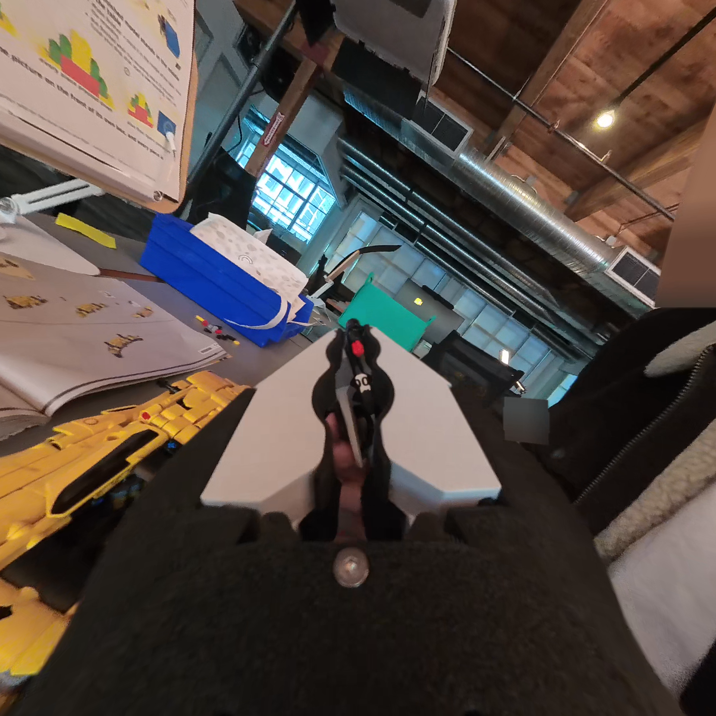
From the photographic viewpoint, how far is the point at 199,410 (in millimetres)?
190

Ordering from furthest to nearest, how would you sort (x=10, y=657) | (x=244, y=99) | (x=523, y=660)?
(x=244, y=99), (x=10, y=657), (x=523, y=660)

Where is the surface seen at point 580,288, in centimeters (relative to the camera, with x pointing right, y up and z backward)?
(348.7, 109.6, -470.9)

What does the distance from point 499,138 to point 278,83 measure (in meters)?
3.700

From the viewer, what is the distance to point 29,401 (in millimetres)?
192

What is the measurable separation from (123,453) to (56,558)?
4.4 cm

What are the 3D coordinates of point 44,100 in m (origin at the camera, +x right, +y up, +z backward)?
(-0.271, 0.223, -0.260)

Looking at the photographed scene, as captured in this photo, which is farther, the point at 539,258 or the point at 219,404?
the point at 539,258

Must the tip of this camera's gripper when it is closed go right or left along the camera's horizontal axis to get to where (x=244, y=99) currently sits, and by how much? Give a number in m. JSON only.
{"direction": "left", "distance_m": 0.245}

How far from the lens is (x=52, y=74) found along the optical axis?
0.861ft

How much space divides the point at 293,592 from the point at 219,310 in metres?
0.566

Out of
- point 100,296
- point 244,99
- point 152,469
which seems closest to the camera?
point 152,469

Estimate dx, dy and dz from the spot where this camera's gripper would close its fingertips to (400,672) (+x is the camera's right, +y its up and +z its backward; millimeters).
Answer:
(6, -56, 113)

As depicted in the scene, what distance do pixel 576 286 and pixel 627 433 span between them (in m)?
5.641

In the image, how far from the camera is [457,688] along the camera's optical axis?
3.8cm

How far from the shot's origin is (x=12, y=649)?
0.084m

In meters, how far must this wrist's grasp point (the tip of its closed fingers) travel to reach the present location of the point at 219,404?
0.120

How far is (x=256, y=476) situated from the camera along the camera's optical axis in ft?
0.224

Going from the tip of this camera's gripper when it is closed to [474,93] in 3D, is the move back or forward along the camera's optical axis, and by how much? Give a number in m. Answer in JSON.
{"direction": "forward", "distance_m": 3.111}

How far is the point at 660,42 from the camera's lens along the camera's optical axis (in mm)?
2054

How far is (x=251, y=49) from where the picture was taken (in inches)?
169.74

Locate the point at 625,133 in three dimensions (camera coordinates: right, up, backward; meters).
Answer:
(2.429, 2.040, -2.727)

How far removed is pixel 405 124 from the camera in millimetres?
3185

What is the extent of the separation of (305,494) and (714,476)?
0.282m

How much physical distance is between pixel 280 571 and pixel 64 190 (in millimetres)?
521

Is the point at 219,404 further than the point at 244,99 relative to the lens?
No

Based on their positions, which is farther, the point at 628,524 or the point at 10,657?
the point at 628,524
